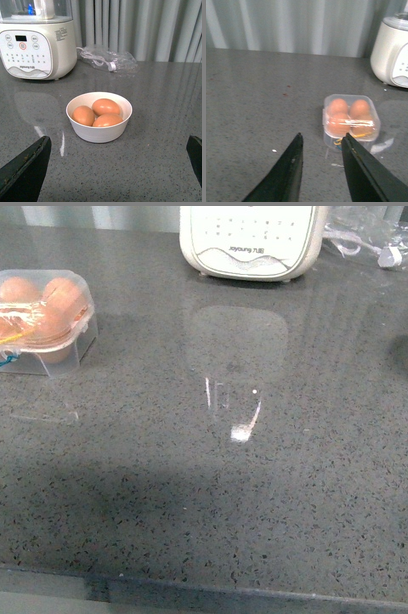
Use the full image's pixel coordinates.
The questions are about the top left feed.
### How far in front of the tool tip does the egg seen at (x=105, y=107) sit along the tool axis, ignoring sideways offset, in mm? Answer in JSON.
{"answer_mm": 198}

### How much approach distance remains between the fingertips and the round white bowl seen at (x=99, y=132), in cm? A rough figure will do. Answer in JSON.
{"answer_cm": 13}

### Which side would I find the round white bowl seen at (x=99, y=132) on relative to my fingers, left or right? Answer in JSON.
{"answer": "left"}

